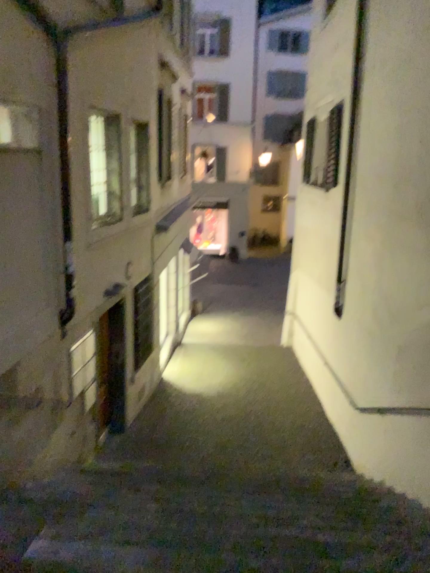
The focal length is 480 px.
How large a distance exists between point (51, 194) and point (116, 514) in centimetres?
281

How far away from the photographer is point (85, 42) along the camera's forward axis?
4.47m

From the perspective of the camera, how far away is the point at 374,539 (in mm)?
2672

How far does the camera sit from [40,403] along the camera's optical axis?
172 inches

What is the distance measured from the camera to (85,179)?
4.68 m

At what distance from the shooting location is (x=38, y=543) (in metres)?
2.24

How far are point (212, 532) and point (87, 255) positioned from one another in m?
3.14

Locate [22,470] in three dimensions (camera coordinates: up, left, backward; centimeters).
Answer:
(-162, 163, -406)

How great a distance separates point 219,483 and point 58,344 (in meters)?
2.00

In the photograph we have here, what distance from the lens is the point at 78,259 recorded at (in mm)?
4770

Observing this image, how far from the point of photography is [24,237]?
3.93 m

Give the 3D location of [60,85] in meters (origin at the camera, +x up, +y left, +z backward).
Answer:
(1.75, 1.38, -4.27)

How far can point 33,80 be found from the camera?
3885 millimetres

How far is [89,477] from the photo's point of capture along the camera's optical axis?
4.28 m

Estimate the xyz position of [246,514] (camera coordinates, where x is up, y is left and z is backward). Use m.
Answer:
(-1.50, -0.21, -3.06)

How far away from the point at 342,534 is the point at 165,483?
5.91 ft
